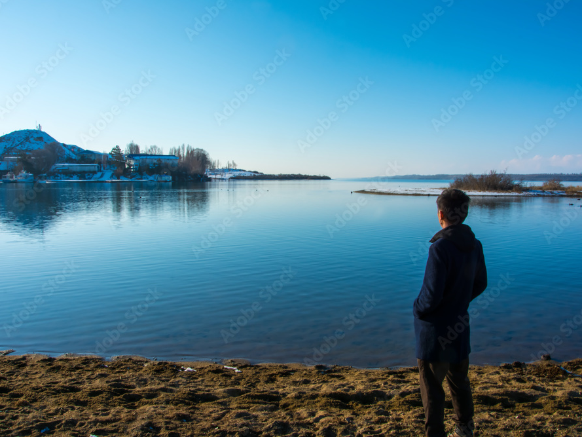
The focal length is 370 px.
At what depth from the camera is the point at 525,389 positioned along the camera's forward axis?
15.8 ft

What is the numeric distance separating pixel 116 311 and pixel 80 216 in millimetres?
23063

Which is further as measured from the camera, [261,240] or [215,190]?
[215,190]

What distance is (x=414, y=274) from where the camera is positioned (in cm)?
1190

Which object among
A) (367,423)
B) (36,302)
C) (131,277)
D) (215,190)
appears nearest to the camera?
(367,423)

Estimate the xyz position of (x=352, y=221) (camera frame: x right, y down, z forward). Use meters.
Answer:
(4.24, 0.23, 25.60)

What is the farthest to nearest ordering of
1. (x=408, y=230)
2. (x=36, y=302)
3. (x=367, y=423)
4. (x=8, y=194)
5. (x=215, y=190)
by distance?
(x=215, y=190) > (x=8, y=194) > (x=408, y=230) > (x=36, y=302) > (x=367, y=423)

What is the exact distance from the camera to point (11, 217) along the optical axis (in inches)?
1067

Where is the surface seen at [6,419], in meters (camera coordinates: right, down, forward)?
(-2.89, 2.05, 3.79)

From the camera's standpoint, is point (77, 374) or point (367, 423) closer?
point (367, 423)

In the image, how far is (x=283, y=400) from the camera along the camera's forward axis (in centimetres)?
452

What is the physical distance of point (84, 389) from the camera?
4.73m

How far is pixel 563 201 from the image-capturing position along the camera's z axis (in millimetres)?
46081

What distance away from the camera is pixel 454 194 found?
11.0 feet

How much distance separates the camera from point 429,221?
26.2 m

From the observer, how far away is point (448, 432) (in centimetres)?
370

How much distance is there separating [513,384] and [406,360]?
165 cm

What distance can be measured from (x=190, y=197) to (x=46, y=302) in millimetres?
43487

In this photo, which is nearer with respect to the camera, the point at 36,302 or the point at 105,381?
the point at 105,381

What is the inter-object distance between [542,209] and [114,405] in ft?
134

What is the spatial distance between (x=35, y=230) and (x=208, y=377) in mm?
20840

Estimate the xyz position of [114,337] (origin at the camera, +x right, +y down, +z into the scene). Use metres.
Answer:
(-3.45, 2.34, 7.28)

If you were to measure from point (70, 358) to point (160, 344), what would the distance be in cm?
144
